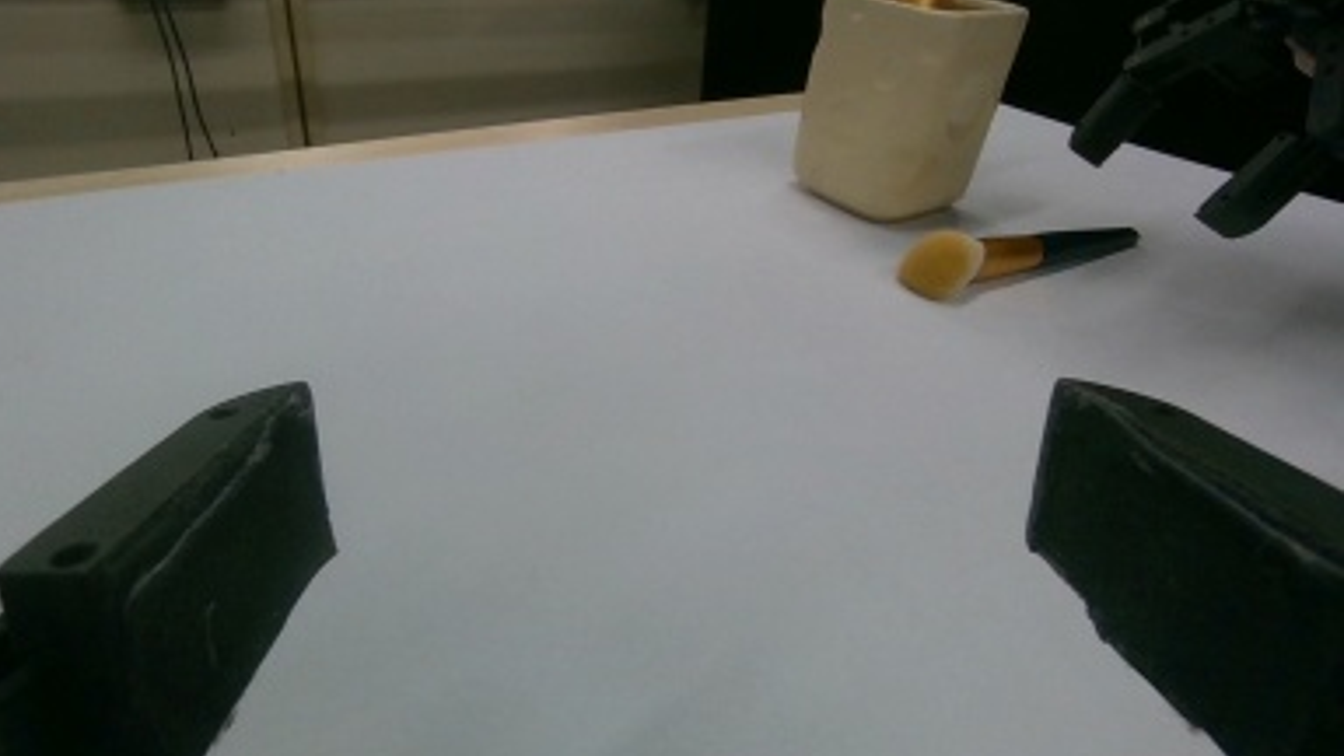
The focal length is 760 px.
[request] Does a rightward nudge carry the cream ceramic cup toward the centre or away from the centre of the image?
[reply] away from the centre
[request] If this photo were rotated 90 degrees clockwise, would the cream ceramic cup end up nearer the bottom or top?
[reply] bottom
